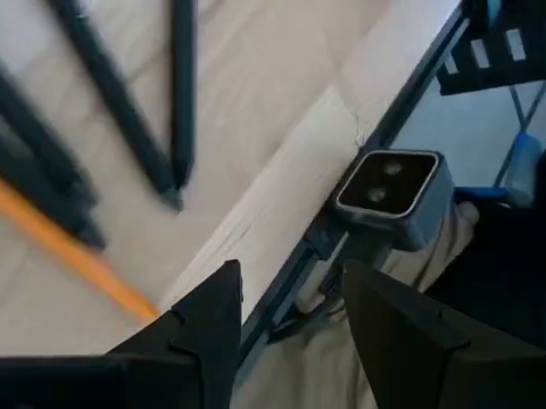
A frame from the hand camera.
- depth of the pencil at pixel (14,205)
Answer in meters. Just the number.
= 0.11
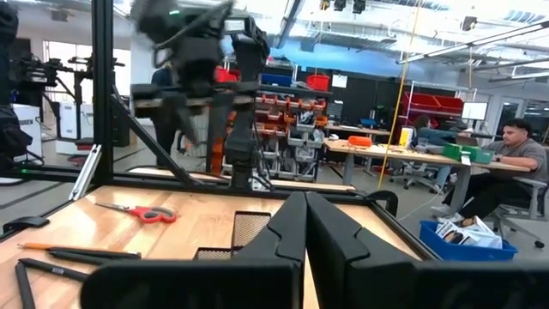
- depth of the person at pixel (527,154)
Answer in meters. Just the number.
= 2.37
